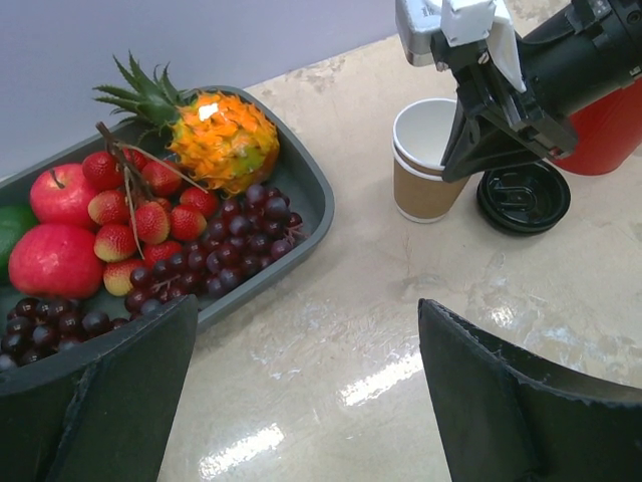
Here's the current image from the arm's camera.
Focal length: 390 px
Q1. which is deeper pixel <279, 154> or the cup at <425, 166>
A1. Pixel <279, 154>.

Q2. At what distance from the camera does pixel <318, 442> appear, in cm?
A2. 33.6 centimetres.

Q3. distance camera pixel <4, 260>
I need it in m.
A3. 0.373 metres.

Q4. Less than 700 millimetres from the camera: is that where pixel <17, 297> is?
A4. Yep.

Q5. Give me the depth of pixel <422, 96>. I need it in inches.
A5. 20.5 inches.

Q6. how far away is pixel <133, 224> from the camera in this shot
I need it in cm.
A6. 35.2 centimetres.

